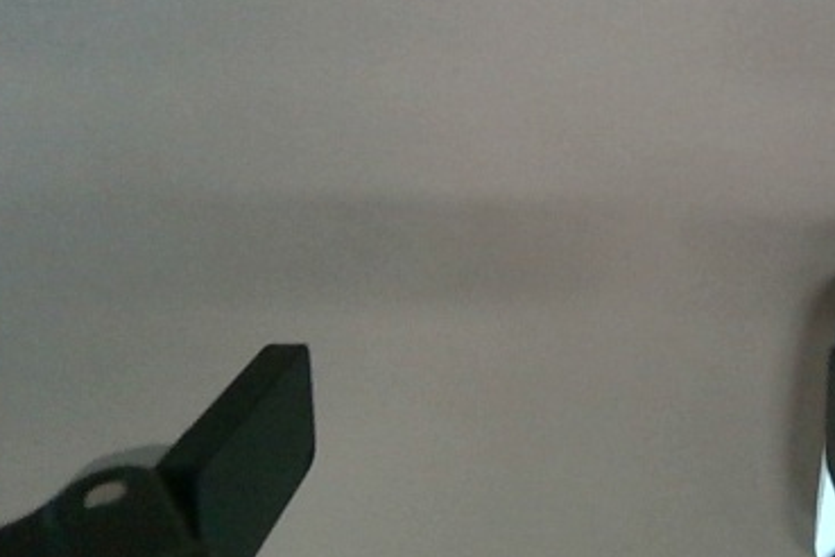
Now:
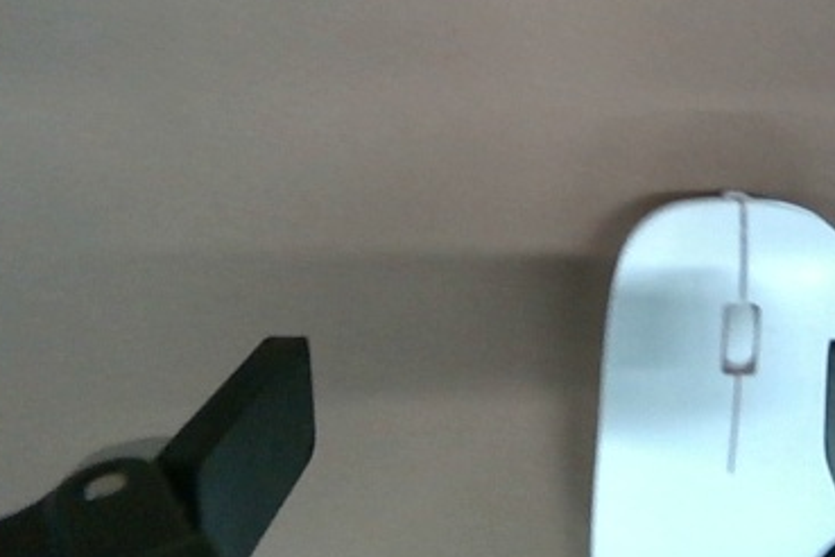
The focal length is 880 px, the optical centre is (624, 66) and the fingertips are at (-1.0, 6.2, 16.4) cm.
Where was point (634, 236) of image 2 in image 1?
out of view
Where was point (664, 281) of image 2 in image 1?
out of view
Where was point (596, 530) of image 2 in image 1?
[819, 522]
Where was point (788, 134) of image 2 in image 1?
out of view
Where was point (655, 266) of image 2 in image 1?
out of view
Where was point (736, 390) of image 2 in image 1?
out of view
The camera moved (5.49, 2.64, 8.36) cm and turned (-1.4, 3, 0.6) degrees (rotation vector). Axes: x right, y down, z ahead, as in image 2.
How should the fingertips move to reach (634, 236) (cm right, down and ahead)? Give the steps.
In image 1: out of view, so can't triangulate
Depth by eye: about 18.6 cm
Right of the camera = (x - centre x) * depth / focal length = (634 - 624) * 18.6 / 880 = 0.2 cm
Down from the camera = (y - centre y) * depth / focal length = (236 - 66) * 18.6 / 880 = 3.6 cm
From the fingertips = (right, down, depth) - fingertips = (0.2, 3.6, 18.6) - (-1.0, 6.2, 16.4) = (1.2, -2.6, 2.2) cm
Would closing now pinch that exact spot? no
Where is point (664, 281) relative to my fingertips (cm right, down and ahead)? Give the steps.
In image 1: out of view, so can't triangulate
Depth by eye: about 18.4 cm
Right of the camera = (x - centre x) * depth / focal length = (664 - 624) * 18.4 / 880 = 0.8 cm
Down from the camera = (y - centre y) * depth / focal length = (281 - 66) * 18.4 / 880 = 4.5 cm
From the fingertips = (right, down, depth) - fingertips = (0.8, 4.5, 18.4) - (-1.0, 6.2, 16.4) = (1.8, -1.7, 2.0) cm
Would closing now pinch that exact spot? no
